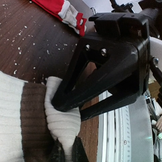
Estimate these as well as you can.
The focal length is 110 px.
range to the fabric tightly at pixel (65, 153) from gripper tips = 0.8 inches
